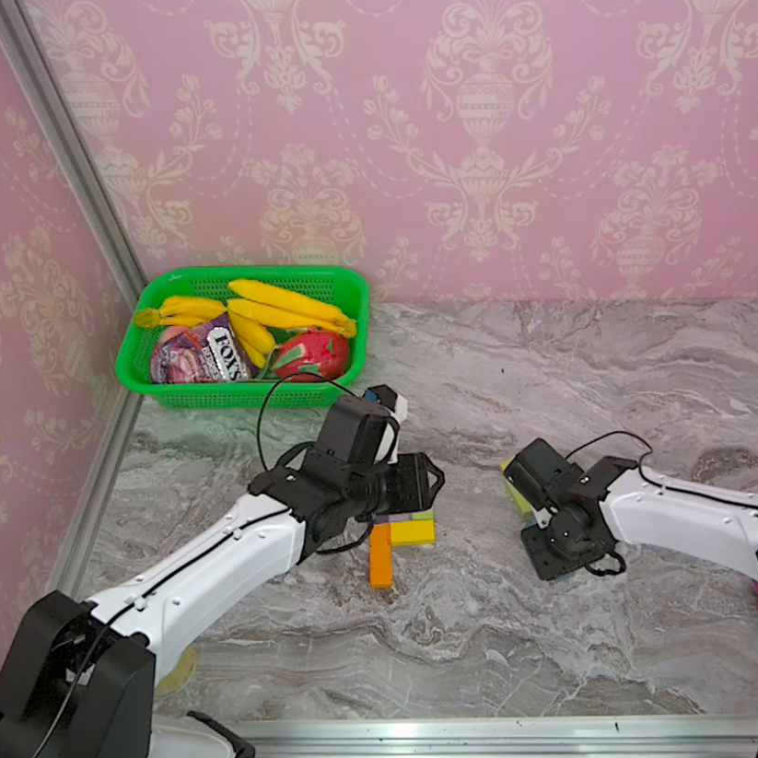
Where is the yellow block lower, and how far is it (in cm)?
(409, 532), 94.5 cm
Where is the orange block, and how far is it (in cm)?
(382, 565), 92.3 cm
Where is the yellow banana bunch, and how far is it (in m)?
(252, 309), 1.104 m
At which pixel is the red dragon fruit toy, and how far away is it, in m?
(316, 356), 1.058 m
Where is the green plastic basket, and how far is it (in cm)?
(346, 290), 114.7 cm
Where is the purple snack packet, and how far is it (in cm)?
(210, 351), 107.1 cm
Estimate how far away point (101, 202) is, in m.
1.056
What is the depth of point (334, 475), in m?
0.662
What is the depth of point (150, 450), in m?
1.052
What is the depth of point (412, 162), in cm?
102.9
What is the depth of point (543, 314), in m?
1.233
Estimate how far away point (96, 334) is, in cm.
108.2
